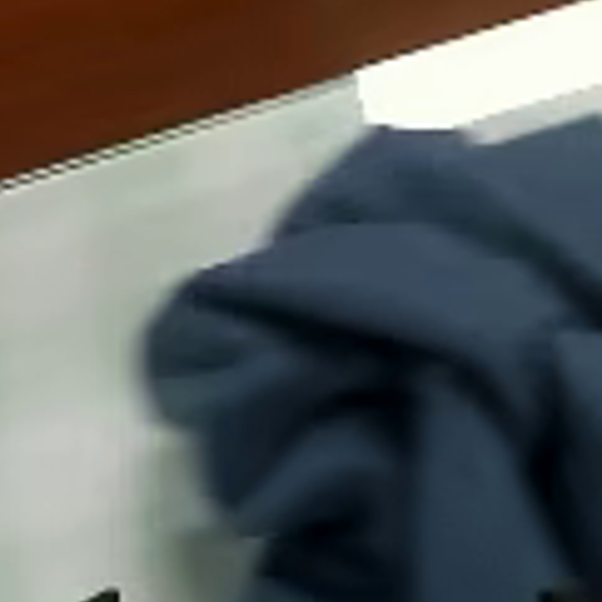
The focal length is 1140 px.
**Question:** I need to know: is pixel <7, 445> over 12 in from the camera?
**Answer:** yep

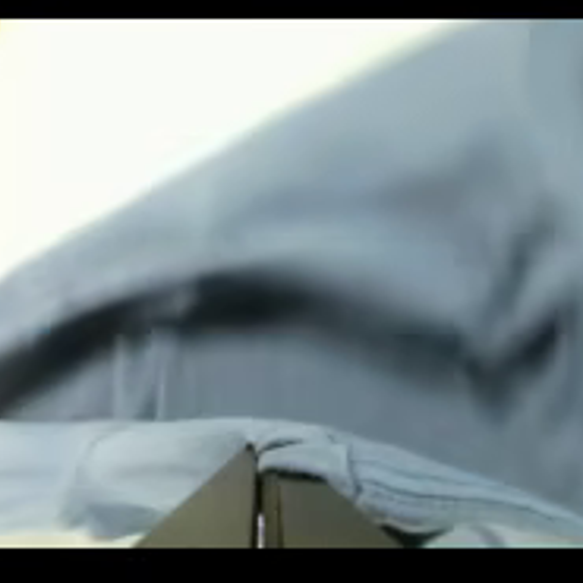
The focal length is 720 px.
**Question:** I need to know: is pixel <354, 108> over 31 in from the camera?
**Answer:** nope

